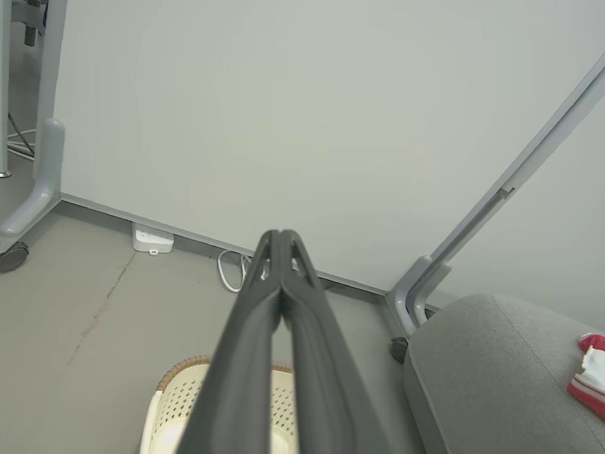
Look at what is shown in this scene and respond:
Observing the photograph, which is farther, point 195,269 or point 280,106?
point 195,269

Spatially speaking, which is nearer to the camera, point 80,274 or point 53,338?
point 53,338

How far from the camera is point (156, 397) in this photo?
366 mm

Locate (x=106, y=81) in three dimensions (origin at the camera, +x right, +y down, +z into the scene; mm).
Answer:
(-369, -275, 546)

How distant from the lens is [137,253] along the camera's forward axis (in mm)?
735

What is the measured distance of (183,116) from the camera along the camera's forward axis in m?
0.60

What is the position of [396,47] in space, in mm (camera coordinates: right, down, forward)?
(177, -339, 575)

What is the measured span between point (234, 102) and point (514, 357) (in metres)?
0.68

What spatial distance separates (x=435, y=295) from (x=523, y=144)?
50.2 centimetres

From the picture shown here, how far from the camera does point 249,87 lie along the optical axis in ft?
1.91

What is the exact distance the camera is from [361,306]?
98.0 centimetres

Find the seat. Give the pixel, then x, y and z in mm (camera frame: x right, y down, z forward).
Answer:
[491, 372], at (323, 249, 540)

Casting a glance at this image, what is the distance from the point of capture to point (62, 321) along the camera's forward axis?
0.53m

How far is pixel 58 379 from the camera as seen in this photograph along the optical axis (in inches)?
18.27

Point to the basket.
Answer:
(169, 404)

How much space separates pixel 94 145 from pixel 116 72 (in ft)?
0.53

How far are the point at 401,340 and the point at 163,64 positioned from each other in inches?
34.31

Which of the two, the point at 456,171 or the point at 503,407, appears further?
the point at 456,171

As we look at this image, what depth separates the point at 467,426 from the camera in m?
0.53
